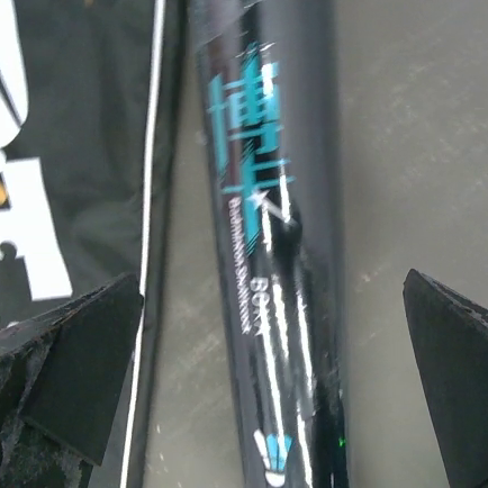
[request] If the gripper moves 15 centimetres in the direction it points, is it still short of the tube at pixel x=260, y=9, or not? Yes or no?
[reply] no
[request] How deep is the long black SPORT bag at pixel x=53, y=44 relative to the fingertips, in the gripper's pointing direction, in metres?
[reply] 0.146 metres
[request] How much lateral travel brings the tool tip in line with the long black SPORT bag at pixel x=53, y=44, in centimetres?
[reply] left 12.1 centimetres
